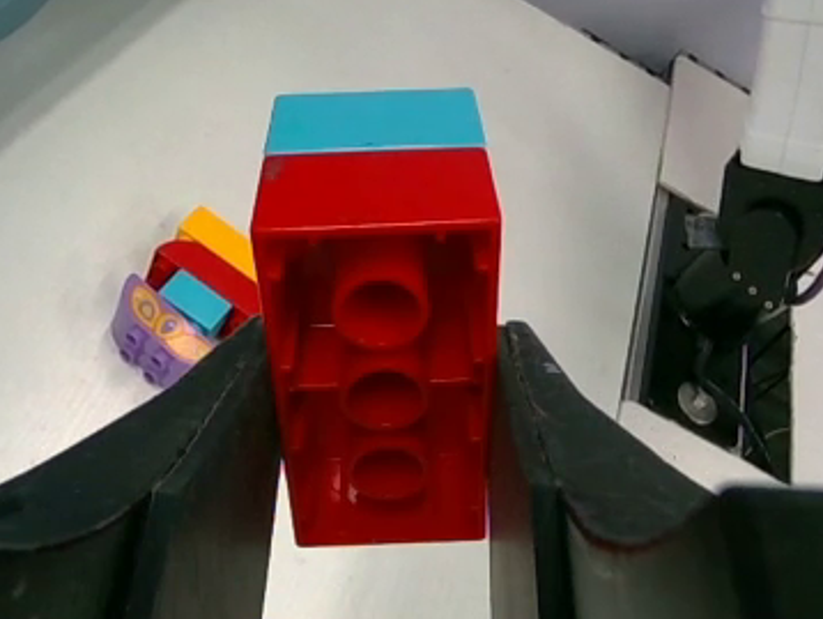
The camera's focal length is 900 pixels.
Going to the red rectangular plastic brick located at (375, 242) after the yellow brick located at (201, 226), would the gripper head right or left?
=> right
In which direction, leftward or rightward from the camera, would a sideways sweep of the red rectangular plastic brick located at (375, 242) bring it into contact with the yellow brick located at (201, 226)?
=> leftward
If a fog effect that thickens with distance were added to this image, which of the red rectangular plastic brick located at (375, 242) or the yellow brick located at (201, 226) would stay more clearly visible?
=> the red rectangular plastic brick
